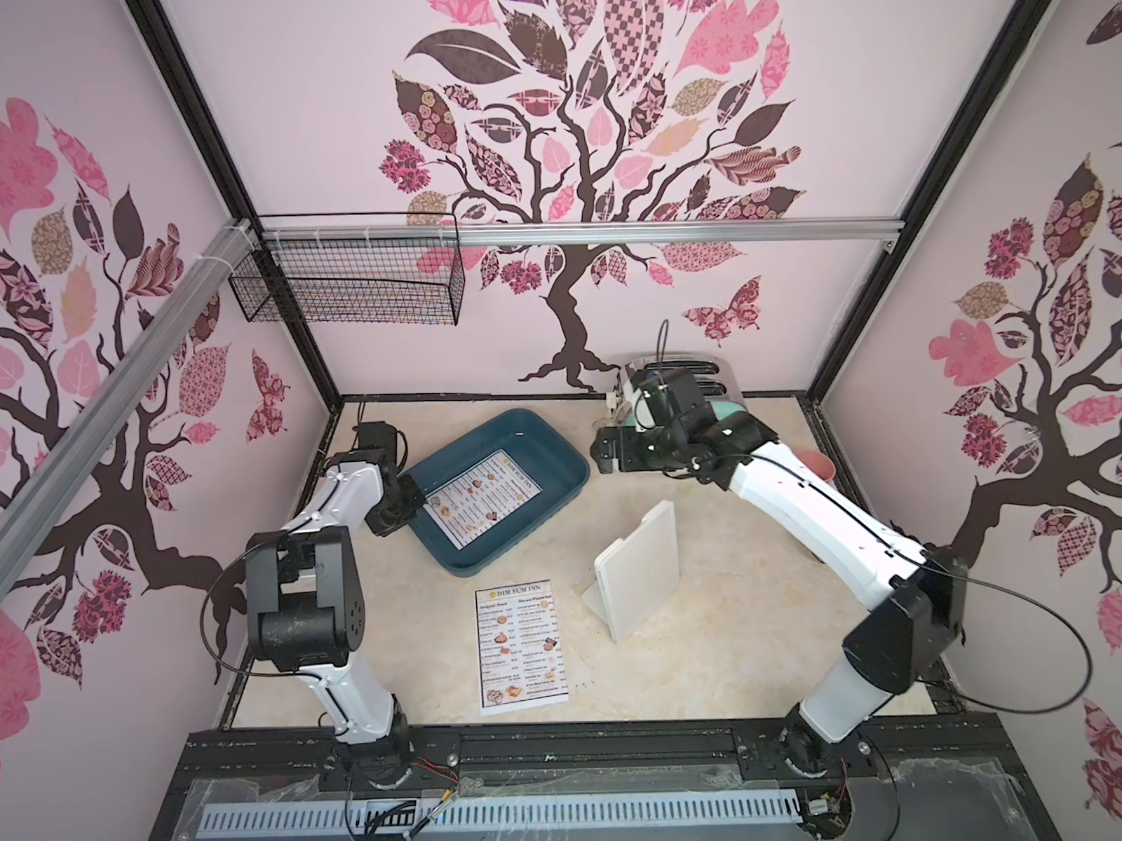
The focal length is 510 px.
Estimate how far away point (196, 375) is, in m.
0.806
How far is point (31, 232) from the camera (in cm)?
54.9
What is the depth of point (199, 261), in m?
0.801
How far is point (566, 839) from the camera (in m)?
0.691
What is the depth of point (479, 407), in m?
1.232
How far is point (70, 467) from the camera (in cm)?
55.4
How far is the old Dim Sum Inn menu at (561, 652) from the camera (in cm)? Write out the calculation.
Endpoints: (554, 595), (568, 708)
Real size: about 18.1 cm
Size in the image = sqrt((568 - 554)^2 + (708 - 595)^2) = 114 px
Depth = focal length * real size / size in the image = 510 * 18.1 / 114 = 81.0 cm
